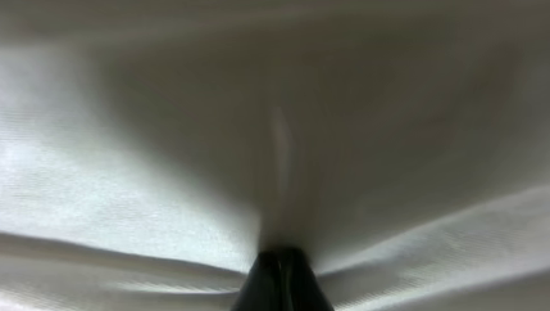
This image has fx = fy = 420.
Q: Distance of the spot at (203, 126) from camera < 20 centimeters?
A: yep
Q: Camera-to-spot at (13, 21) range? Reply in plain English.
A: Looks like 6.4 centimeters.
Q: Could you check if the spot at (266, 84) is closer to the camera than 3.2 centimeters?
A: nope
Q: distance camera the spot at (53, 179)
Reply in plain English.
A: It's about 8.8 centimeters away.
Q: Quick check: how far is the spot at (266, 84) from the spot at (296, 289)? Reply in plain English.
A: ~3.7 centimeters
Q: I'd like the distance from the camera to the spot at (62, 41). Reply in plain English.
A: Around 6.7 centimeters.
